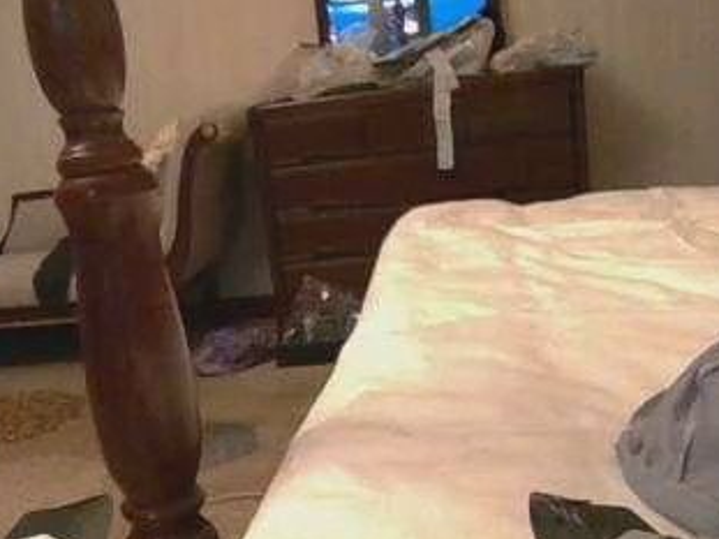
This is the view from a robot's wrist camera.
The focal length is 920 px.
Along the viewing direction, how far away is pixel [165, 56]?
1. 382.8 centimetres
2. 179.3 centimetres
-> 1. 382.8 centimetres
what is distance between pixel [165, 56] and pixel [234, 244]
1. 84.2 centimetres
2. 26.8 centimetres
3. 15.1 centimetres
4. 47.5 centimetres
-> 1. 84.2 centimetres
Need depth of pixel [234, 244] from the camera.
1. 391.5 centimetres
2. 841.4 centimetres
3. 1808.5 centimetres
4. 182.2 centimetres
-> 1. 391.5 centimetres
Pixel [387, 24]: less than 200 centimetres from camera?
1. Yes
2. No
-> 2. No
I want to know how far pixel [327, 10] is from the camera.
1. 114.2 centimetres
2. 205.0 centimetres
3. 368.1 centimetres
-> 3. 368.1 centimetres
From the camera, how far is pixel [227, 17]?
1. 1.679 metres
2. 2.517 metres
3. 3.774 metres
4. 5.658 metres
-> 3. 3.774 metres
